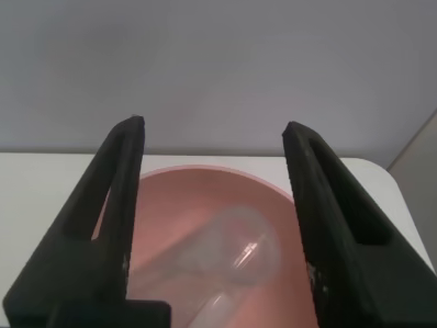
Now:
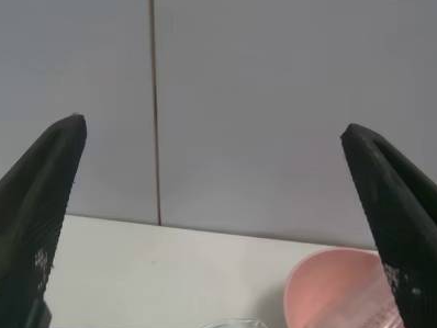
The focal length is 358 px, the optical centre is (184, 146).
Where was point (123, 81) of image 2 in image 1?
out of view
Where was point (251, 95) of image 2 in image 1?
out of view
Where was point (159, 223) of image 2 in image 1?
out of view
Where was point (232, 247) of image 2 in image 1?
[48, 171]
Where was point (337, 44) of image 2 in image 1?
out of view
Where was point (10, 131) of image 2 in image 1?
out of view
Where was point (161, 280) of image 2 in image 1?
out of view
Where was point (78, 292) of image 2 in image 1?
out of view
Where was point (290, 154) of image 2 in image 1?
out of view
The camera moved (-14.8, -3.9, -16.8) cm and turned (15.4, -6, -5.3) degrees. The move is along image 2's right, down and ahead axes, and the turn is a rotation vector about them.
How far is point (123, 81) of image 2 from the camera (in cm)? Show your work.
Same point in image 1: out of view, so can't triangulate
Depth by eye: about 36.2 cm
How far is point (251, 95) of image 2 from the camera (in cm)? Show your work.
Same point in image 1: out of view, so can't triangulate
Depth by eye: about 35.0 cm
